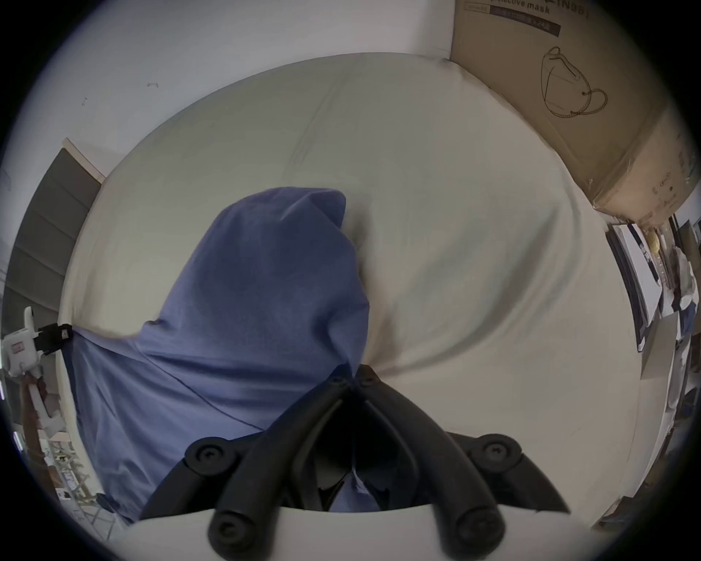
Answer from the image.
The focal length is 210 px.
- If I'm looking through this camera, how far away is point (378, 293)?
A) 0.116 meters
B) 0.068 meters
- A
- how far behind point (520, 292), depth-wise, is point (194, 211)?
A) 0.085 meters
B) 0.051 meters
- B
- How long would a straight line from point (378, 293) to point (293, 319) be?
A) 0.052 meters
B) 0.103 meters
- A
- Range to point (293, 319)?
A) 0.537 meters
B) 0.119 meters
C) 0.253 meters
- B
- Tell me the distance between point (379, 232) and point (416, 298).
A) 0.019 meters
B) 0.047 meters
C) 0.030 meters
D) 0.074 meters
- B
